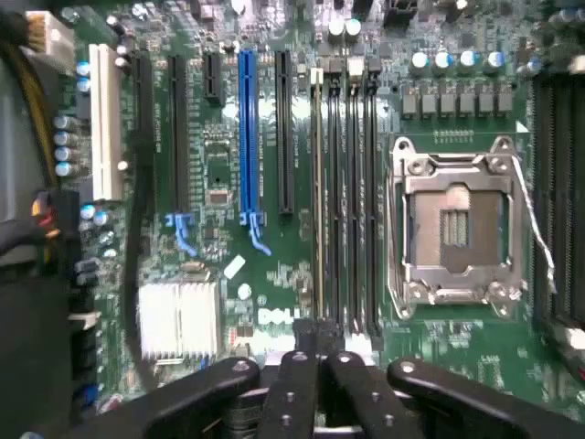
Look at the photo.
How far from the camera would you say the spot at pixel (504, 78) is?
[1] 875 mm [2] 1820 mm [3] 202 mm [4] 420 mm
3
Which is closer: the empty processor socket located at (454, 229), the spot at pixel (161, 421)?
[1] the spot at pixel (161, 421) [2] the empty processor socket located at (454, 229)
1
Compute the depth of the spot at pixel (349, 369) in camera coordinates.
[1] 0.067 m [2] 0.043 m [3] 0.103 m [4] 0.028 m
3
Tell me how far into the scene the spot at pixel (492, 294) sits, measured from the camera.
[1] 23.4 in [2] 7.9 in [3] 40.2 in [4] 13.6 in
2
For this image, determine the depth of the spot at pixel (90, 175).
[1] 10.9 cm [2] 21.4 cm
2
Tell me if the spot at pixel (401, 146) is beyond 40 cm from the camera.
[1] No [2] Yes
1
